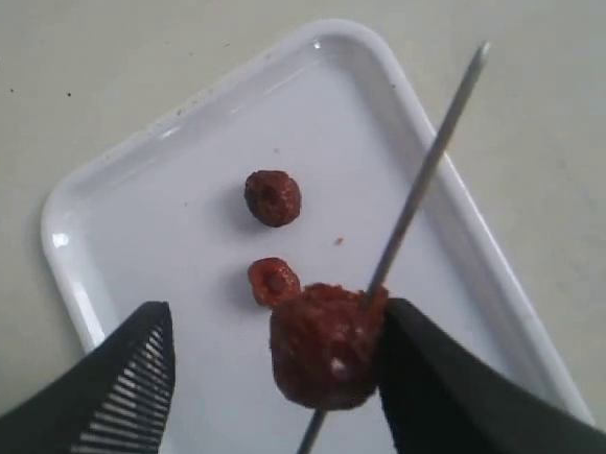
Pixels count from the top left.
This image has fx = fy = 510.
| the wrinkled reddish-brown date seen at (324,337)–the thin grey metal skewer seen at (435,152) distance | 131 mm |
| object width the wrinkled reddish-brown date seen at (324,337) | 22 mm |
| the thin grey metal skewer seen at (435,152)-the wrinkled reddish-brown date seen at (324,337) closer to camera | The wrinkled reddish-brown date |
